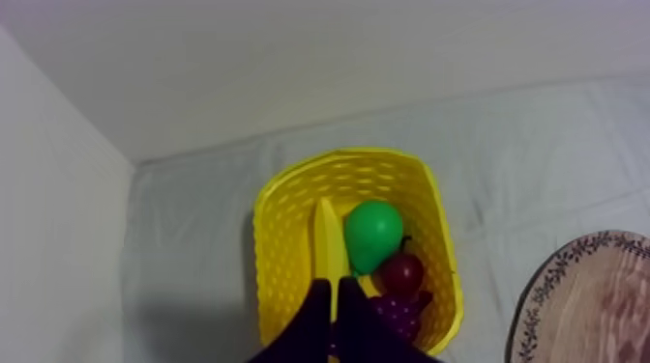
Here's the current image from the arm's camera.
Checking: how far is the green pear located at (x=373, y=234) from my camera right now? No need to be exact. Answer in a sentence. The camera is 413 millimeters from the green pear located at (x=373, y=234).
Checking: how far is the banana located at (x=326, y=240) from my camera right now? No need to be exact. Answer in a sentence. The camera is 430 millimeters from the banana located at (x=326, y=240).
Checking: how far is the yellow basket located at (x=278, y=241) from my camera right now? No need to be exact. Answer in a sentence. The camera is 395 millimeters from the yellow basket located at (x=278, y=241).
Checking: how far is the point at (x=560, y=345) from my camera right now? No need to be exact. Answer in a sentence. The camera is 355 millimeters from the point at (x=560, y=345).
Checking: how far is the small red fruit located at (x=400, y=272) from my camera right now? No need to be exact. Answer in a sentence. The camera is 394 millimeters from the small red fruit located at (x=400, y=272).
